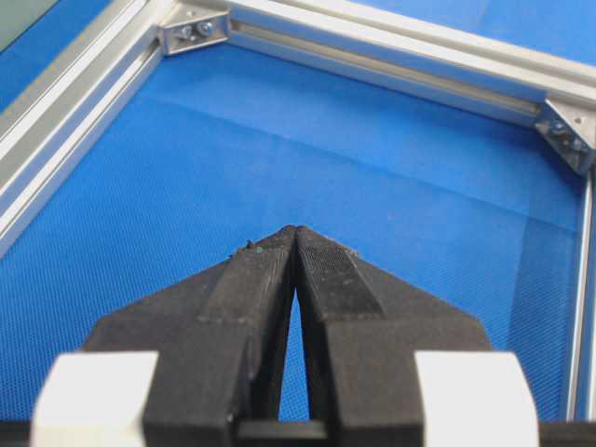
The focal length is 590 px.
How far off is the point at (560, 32) from whoever took this picture?
(1) 37 cm (2) 69 cm
1
How far off is the point at (60, 219) from whoever took this picture?
(1) 9 cm (2) 26 cm (3) 16 cm
2
How far off is the point at (479, 186) from whoever took this picture?
(1) 10 cm (2) 14 cm (3) 20 cm (4) 28 cm
4
How far off is the point at (533, 199) from whoever took this picture?
(1) 28 cm (2) 61 cm
1
How far off is the point at (137, 140) from whoever took this picture?
(1) 29 cm (2) 14 cm
1
